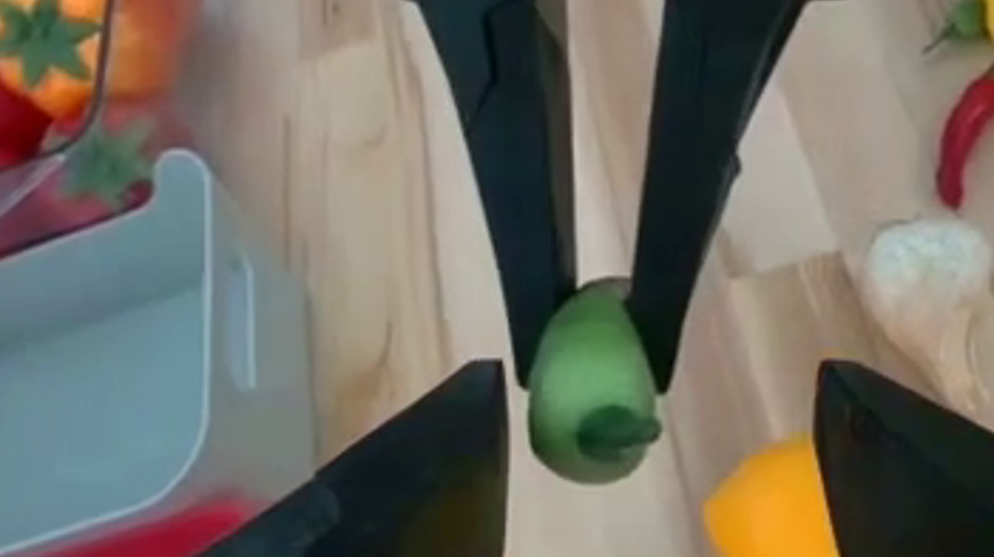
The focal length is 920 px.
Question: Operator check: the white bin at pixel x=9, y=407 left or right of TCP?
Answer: left

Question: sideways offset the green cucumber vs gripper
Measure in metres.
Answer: left 0.008 m

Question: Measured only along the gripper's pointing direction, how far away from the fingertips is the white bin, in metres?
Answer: roughly 0.259 m

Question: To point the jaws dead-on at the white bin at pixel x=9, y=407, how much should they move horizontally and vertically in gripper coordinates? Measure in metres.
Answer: left 0.263 m and down 0.150 m

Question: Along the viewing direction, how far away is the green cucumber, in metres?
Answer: roughly 0.098 m

